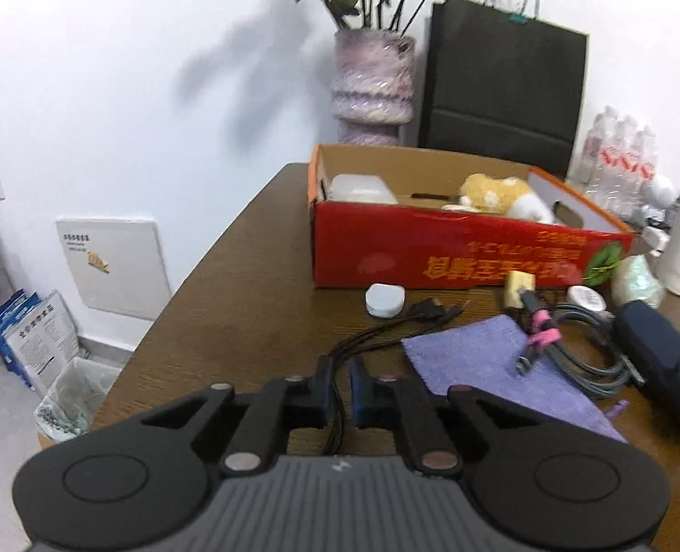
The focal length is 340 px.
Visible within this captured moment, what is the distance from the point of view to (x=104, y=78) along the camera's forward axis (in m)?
0.529

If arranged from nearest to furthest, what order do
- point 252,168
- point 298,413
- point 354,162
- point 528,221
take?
point 298,413 < point 528,221 < point 354,162 < point 252,168

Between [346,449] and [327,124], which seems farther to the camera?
[327,124]

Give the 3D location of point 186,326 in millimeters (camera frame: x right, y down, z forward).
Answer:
(-108, 35, 218)

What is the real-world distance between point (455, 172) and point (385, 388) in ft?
1.337

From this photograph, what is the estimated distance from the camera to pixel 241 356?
0.200 meters

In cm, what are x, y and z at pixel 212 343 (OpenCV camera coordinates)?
(-8.3, 4.4, 20.7)

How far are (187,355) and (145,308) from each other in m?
0.827

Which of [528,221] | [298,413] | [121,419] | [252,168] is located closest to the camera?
[298,413]

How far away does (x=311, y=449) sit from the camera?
0.149m

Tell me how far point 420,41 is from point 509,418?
60.5 cm

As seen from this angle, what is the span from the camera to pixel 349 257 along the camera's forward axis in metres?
0.243

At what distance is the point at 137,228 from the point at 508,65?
852 mm

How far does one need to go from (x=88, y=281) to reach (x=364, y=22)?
1.022m

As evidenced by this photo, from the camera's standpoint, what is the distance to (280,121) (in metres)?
0.581

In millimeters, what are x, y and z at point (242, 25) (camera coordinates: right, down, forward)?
(-182, -466, 479)

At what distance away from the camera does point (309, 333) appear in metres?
0.222

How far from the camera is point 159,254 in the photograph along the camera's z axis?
2.507 ft

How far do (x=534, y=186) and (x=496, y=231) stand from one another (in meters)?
0.272

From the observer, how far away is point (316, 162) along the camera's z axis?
0.332 metres

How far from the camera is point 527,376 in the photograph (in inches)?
7.18

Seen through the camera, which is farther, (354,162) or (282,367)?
(354,162)

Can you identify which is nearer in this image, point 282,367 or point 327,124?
point 282,367
